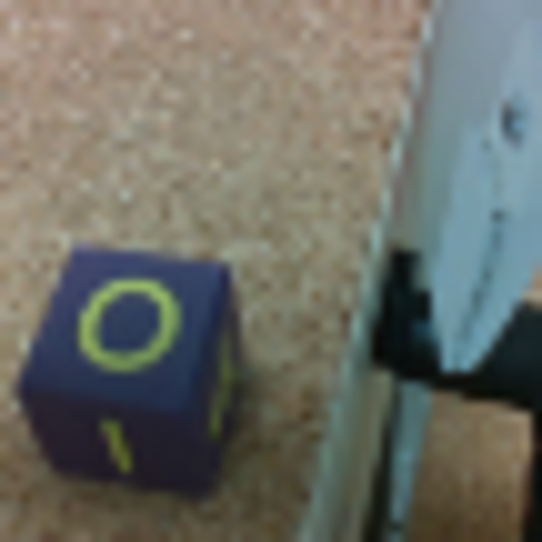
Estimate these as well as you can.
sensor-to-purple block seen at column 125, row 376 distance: 19.4 centimetres
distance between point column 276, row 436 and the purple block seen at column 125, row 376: 4.4 centimetres
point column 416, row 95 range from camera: 29.5 centimetres
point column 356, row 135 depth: 27.7 centimetres
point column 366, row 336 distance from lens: 27.5 centimetres
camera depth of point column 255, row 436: 22.4 centimetres
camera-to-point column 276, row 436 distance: 22.4 centimetres
